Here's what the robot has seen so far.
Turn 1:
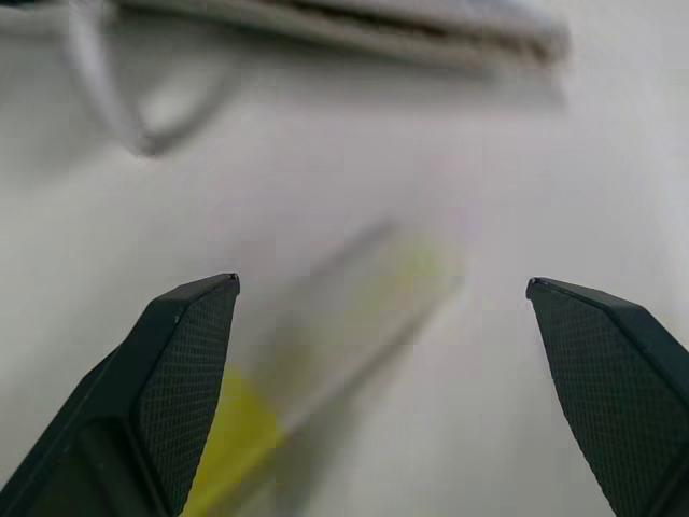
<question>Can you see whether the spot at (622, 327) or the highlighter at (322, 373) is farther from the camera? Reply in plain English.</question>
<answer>Of the pair the spot at (622, 327) and the highlighter at (322, 373), the one farther out is the highlighter at (322, 373).</answer>
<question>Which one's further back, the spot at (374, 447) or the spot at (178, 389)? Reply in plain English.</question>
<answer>When the spot at (374, 447) and the spot at (178, 389) are compared by camera distance, the farther is the spot at (374, 447).</answer>
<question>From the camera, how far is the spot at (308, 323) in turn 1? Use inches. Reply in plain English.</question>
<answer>Measured from the camera, the spot at (308, 323) in turn 1 is 5.5 inches away.</answer>
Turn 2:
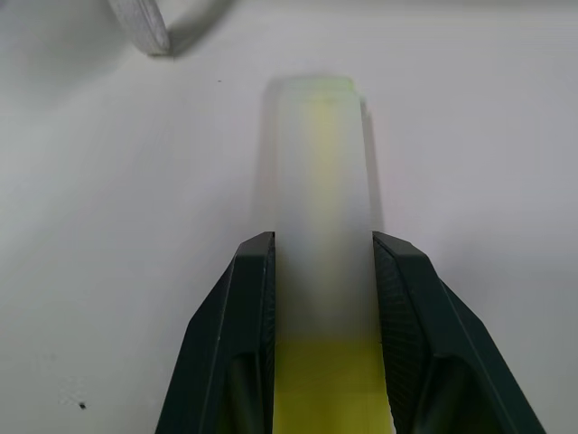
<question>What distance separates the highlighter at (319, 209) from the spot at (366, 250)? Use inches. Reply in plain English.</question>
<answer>The highlighter at (319, 209) and the spot at (366, 250) sit about 0.6 inches from each other.</answer>
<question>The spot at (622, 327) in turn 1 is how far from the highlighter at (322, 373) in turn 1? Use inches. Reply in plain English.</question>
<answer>The 3D distance between the highlighter at (322, 373) in turn 1 and the spot at (622, 327) in turn 1 comes to 3.3 inches.</answer>
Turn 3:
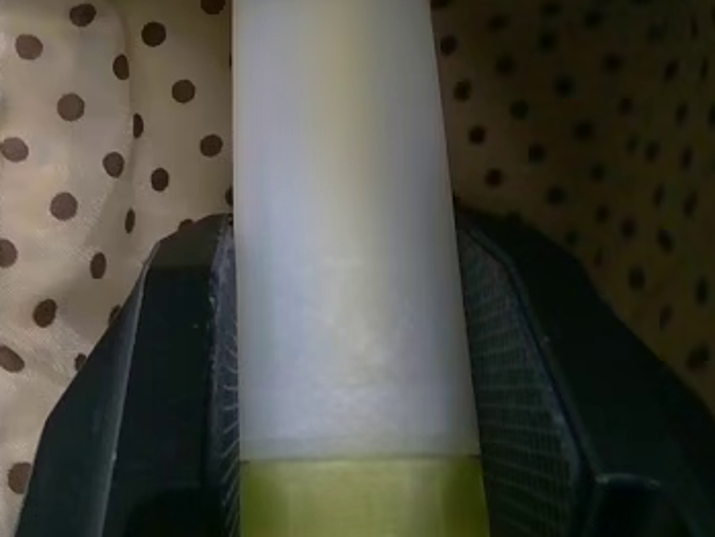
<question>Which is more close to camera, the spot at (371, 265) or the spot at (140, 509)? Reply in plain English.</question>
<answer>Between the spot at (140, 509) and the spot at (371, 265), the nearer to the camera turns out to be the spot at (140, 509).</answer>
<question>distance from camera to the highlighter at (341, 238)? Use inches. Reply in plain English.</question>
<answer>The highlighter at (341, 238) lies at roughly 3.3 inches from the camera.</answer>
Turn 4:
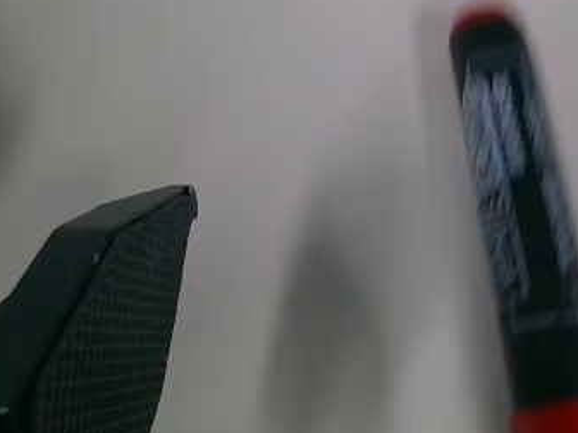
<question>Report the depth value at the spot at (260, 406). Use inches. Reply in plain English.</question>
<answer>In this image, the depth of the spot at (260, 406) is roughly 5.2 inches.</answer>
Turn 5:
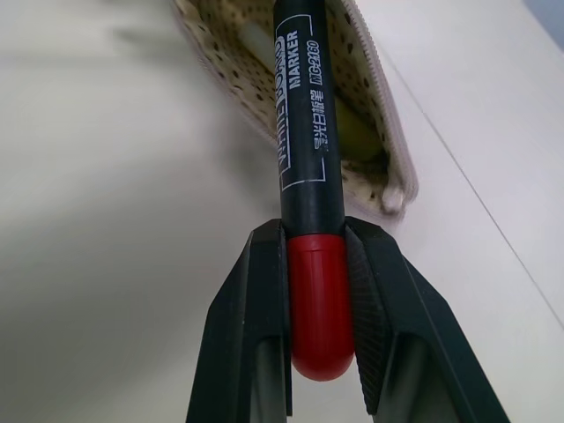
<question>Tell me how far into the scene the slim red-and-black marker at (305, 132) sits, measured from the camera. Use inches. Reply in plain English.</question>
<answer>The distance between the camera and the slim red-and-black marker at (305, 132) comes out to 3.9 inches.</answer>
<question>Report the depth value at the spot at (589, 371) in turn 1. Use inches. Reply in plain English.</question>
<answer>The range from the camera to the spot at (589, 371) in turn 1 is 3.1 inches.</answer>
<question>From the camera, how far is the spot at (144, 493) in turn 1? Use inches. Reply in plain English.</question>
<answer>In camera coordinates, the spot at (144, 493) in turn 1 has a depth of 2.4 inches.</answer>
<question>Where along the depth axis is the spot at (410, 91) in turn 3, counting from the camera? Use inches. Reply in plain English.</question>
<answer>The spot at (410, 91) in turn 3 appears at a camera distance of 3.5 inches.</answer>
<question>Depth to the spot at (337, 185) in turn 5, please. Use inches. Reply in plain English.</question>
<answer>Looking through the camera, the spot at (337, 185) in turn 5 is about 3.8 inches away.</answer>
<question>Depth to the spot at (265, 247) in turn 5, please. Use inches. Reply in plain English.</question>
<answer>The spot at (265, 247) in turn 5 lies at roughly 3.1 inches from the camera.</answer>
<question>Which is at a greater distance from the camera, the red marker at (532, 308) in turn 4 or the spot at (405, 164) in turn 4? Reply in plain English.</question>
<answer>Out of the red marker at (532, 308) in turn 4 and the spot at (405, 164) in turn 4, the one further from the camera is the spot at (405, 164) in turn 4.</answer>
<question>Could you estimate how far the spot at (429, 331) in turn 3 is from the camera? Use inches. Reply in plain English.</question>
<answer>The depth of the spot at (429, 331) in turn 3 is 3.3 inches.</answer>
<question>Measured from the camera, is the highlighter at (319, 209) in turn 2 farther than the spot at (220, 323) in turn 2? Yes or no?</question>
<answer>yes</answer>
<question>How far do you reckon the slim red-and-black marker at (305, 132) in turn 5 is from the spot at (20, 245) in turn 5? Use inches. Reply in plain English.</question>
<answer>The vector from the slim red-and-black marker at (305, 132) in turn 5 to the spot at (20, 245) in turn 5 has a length of 4.7 inches.</answer>
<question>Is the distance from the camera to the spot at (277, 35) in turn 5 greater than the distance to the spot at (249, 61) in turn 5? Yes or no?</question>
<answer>no</answer>
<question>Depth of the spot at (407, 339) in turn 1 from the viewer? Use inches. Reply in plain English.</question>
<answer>From where the picture was taken, the spot at (407, 339) in turn 1 is about 5.5 inches away.</answer>
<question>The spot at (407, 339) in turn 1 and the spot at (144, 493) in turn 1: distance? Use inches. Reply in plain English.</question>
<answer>The spot at (407, 339) in turn 1 and the spot at (144, 493) in turn 1 sit about 3.7 inches from each other.</answer>
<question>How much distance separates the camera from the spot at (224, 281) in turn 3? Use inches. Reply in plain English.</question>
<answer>Along the camera's viewing axis, the spot at (224, 281) in turn 3 is 3.2 inches out.</answer>
